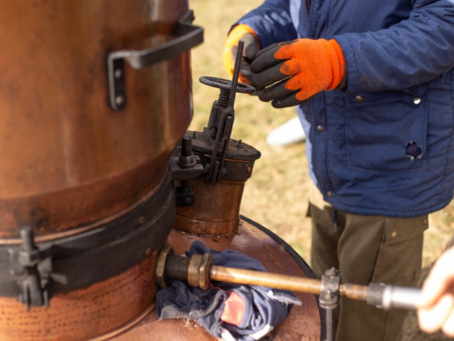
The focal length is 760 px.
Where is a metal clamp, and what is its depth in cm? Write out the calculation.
Location: (224, 116)
Edge pixels: (212, 180), (241, 40)
Span in pixels = √((241 − 212)² + (180 − 40)²) = 143 px
Real span ≈ 28.8 cm
Depth = focal length × real span / span in pixels = 760 × 28.8 / 143 = 153.1 cm
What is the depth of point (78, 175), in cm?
113.8
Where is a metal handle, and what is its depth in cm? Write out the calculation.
Location: (150, 57)
Edge pixels: (109, 85), (198, 26)
Span in pixels = √((198 − 109)² + (85 − 26)²) = 107 px
Real span ≈ 15.8 cm
Depth = focal length × real span / span in pixels = 760 × 15.8 / 107 = 112.2 cm
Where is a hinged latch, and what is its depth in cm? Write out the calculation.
Location: (31, 271)
Edge pixels: (24, 227), (37, 305)
Span in pixels = √((37 − 24)² + (305 − 227)²) = 79 px
Real span ≈ 12.1 cm
Depth = focal length × real span / span in pixels = 760 × 12.1 / 79 = 116.4 cm
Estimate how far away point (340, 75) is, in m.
1.600
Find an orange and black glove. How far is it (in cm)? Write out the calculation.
Location: (298, 71)
Edge pixels: (252, 82), (344, 60)
Span in pixels = √((344 − 252)² + (82 − 60)²) = 95 px
Real span ≈ 19.6 cm
Depth = focal length × real span / span in pixels = 760 × 19.6 / 95 = 156.8 cm
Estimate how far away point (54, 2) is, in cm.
105.9
